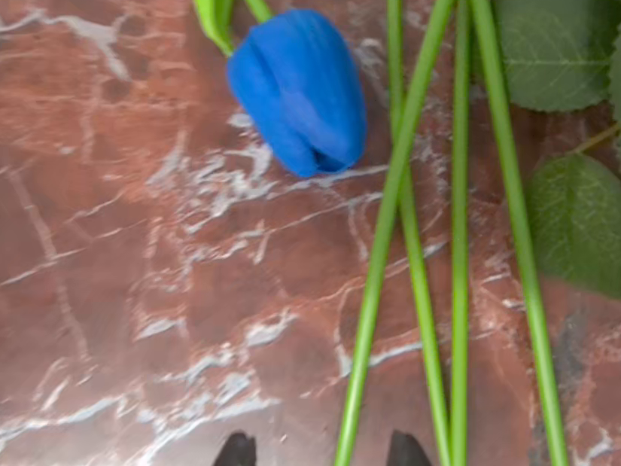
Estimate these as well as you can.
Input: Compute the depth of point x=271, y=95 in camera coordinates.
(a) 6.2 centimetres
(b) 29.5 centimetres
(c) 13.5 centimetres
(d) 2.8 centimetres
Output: c
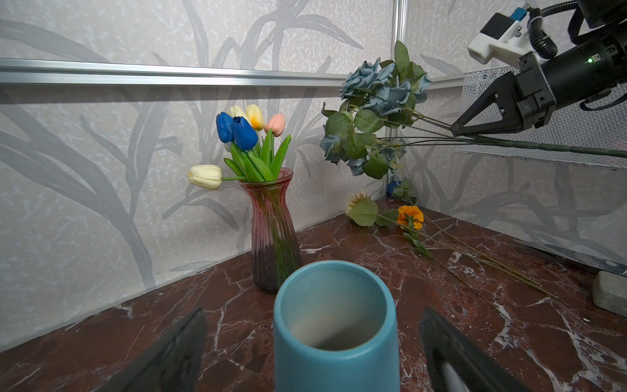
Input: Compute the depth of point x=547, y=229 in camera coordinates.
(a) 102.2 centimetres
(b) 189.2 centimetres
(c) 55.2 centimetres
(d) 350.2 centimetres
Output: c
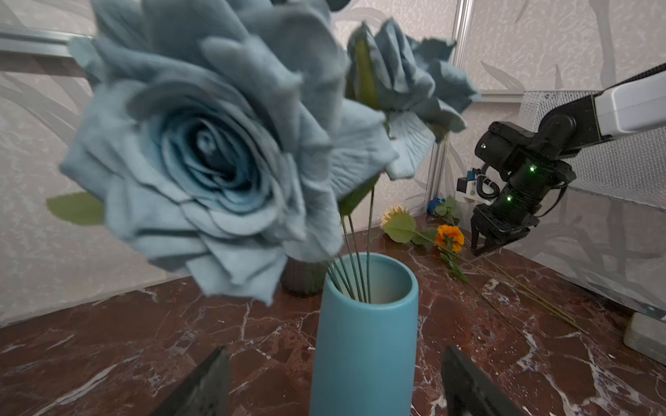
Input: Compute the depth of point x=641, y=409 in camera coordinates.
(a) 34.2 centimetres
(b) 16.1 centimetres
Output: a
